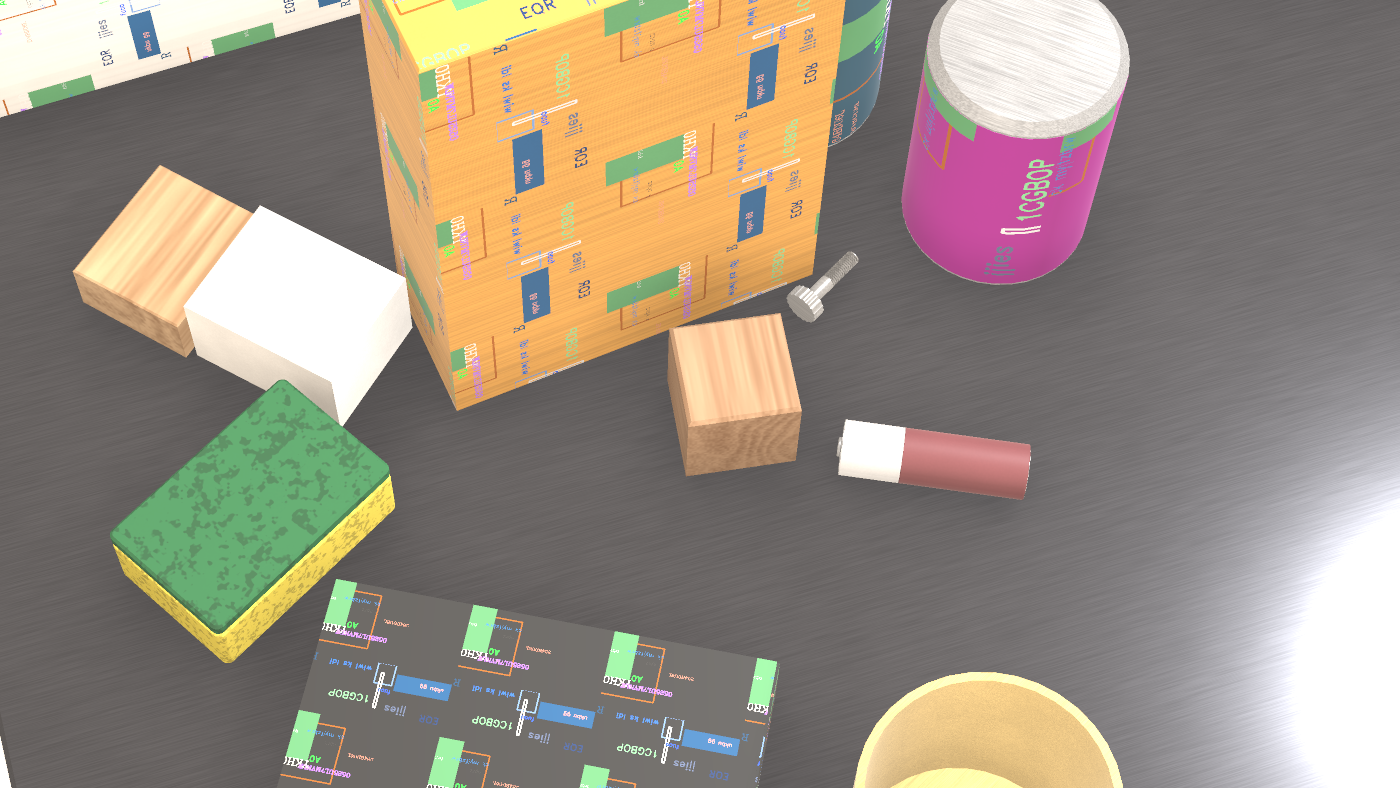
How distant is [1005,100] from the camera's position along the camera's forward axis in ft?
3.133

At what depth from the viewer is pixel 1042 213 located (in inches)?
39.33

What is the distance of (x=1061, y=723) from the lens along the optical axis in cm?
88.0

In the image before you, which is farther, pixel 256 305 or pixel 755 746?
pixel 256 305

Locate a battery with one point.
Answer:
(934, 459)

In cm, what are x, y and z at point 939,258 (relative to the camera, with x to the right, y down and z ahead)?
(9.4, -5.3, 104.1)

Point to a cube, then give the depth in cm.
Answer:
[733, 394], 97.2 cm

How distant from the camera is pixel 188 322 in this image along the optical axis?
999mm

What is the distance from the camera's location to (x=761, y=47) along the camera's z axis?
35.15 inches

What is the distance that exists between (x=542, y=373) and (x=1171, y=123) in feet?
0.923

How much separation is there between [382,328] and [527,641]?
0.465 ft

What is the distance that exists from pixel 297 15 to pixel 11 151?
0.127 meters

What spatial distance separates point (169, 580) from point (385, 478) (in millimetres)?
85

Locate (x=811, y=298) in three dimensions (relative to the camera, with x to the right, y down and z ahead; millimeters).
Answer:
(43, -37, 1025)

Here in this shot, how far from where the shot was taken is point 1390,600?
0.985 meters

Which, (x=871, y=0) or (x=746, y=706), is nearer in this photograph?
(x=746, y=706)

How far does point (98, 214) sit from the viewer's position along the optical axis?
1051mm

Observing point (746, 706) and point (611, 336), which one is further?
point (611, 336)

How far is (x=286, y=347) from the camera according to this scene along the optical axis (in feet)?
3.219
